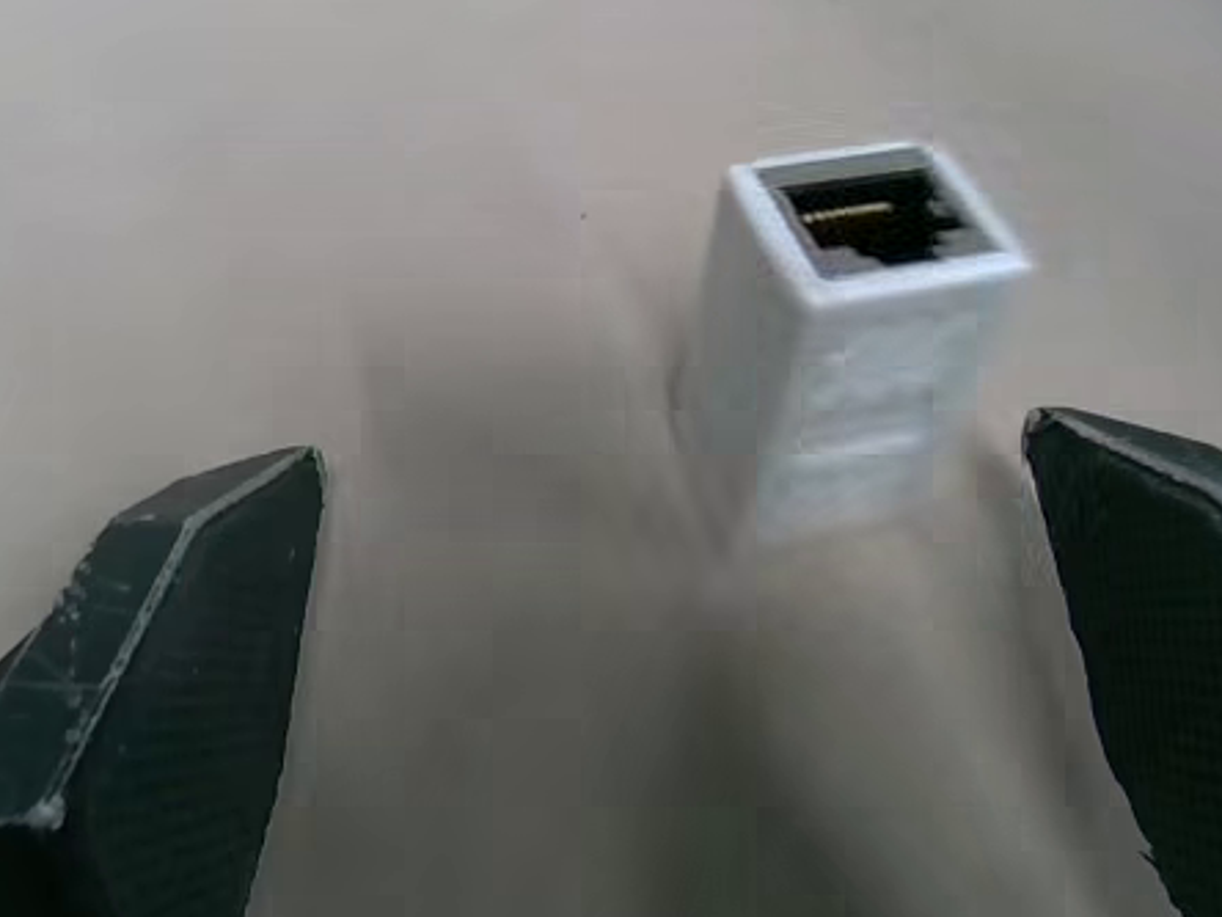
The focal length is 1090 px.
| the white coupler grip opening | 1.0 in |
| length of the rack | Not found |
